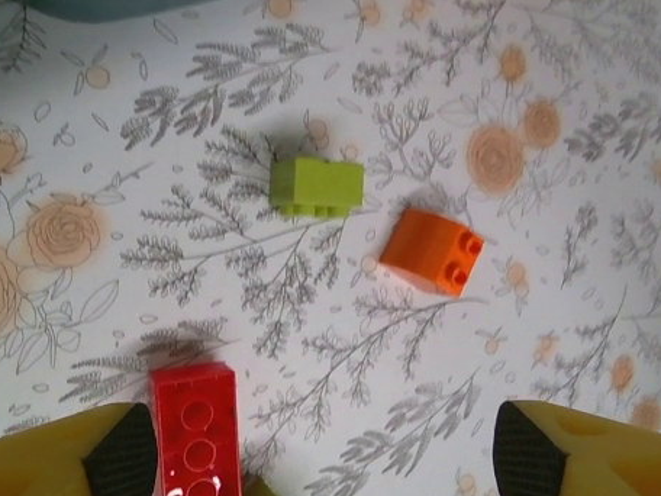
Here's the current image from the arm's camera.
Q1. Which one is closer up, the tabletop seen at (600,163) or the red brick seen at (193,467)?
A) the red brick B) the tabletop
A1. A) the red brick

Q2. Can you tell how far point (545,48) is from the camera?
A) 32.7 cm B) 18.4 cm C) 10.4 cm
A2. A) 32.7 cm

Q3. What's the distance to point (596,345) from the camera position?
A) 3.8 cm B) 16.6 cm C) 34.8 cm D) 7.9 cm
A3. C) 34.8 cm

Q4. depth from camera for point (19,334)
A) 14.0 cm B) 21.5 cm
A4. B) 21.5 cm

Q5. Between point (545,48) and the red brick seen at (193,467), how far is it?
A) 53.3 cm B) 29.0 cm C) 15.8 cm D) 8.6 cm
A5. B) 29.0 cm

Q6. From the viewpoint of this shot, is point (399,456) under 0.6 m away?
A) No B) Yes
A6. B) Yes

